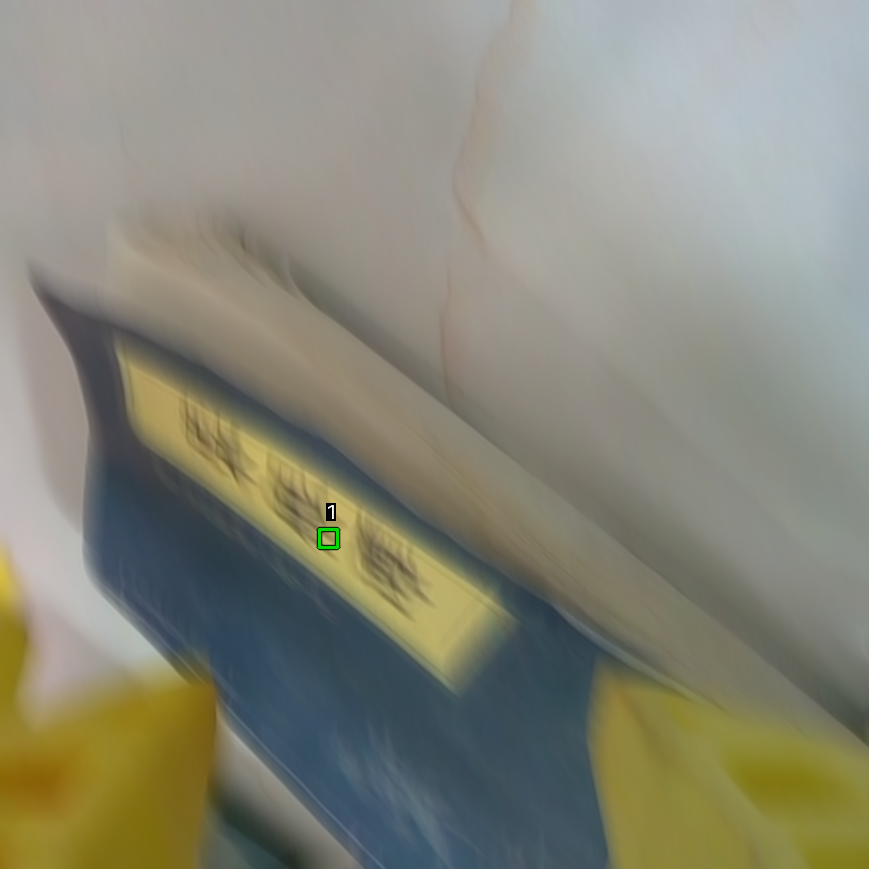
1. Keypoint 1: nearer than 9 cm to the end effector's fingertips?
yes
